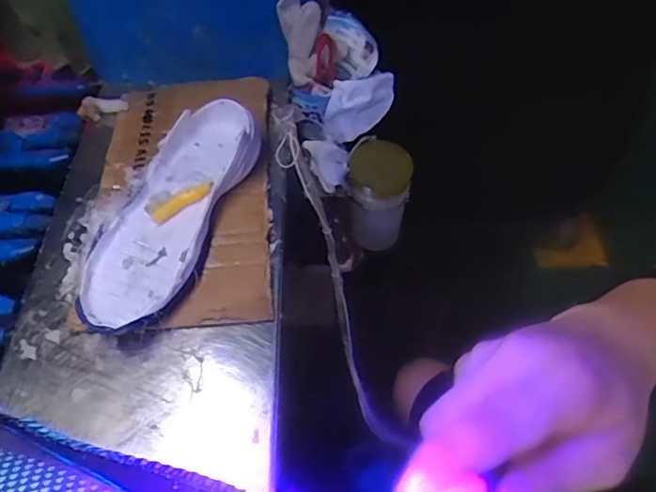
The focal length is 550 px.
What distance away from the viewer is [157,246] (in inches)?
20.30

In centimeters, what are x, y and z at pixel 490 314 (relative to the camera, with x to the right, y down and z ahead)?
(48.3, 20.3, 164.7)

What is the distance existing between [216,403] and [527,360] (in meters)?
0.300

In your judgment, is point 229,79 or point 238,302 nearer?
point 238,302

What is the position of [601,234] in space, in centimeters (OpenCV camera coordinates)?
(71.2, -3.1, 144.0)

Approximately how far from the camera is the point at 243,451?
422 millimetres

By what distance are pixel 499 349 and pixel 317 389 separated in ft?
2.965

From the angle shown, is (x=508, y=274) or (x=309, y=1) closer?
(x=309, y=1)

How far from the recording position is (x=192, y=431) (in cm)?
43.2

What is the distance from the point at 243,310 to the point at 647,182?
1135 millimetres

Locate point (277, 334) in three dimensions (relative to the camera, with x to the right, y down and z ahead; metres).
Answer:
(-0.044, 0.078, 0.486)

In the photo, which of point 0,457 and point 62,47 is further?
point 62,47

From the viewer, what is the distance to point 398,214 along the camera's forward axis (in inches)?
27.57

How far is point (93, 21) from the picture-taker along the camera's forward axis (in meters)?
0.649

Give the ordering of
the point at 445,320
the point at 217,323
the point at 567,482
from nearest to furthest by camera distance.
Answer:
1. the point at 567,482
2. the point at 217,323
3. the point at 445,320

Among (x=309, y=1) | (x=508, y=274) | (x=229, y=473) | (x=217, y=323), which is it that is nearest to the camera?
(x=229, y=473)

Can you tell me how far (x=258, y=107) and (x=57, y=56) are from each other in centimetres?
28.5

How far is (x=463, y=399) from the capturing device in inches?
8.21

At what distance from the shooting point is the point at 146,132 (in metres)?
0.636

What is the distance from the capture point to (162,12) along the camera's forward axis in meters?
0.640

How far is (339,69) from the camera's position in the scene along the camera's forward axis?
675 mm

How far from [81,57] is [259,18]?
0.249 meters

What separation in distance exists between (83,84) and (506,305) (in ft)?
4.170
